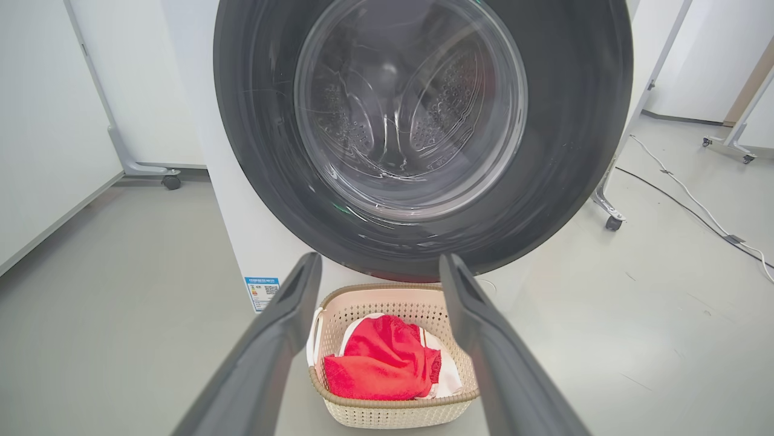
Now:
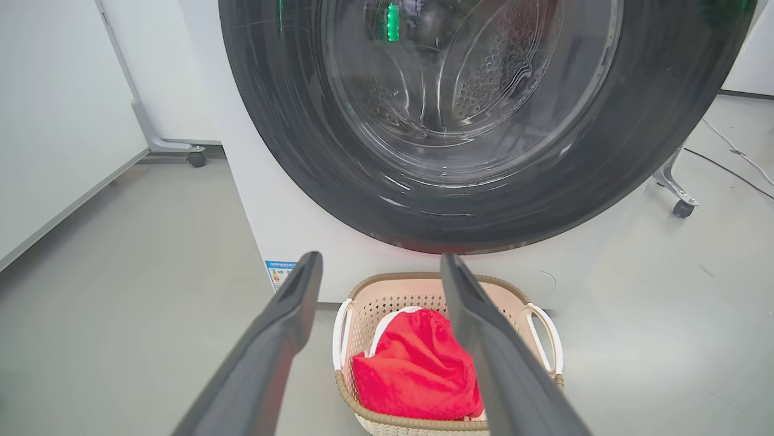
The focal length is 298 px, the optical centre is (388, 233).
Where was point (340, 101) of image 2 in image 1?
[312, 146]
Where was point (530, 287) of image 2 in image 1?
hidden
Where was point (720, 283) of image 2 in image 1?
[640, 287]
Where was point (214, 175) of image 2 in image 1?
[190, 198]
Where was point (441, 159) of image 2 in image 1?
[396, 195]
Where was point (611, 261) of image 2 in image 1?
[549, 270]
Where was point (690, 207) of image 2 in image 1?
[619, 222]
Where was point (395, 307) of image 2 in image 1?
[361, 315]
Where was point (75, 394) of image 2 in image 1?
[64, 406]
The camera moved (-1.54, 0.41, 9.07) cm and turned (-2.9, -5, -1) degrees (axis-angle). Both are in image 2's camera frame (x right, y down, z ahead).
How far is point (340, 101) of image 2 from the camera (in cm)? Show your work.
Match in image 1: (312, 146)
Lens distortion: small
Corrected for the turn = (312, 146) rotated by (2.9, 5, 1) degrees = (340, 130)
Shift in y = 130 - 101 = 29 px
Pixels from centre = 130 - 233 = -103 px
Depth = (focal length * move down - pixels from centre * move ahead) / shift = (298 * 0.41 - (-103) * 9.07) / 29 = (122.18 - (-934.21)) / 29 = 1056.39 / 29 = 36.4 cm
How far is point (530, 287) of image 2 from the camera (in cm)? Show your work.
Match in image 1: hidden, so can't triangulate
Depth by eye: about 53.8 cm
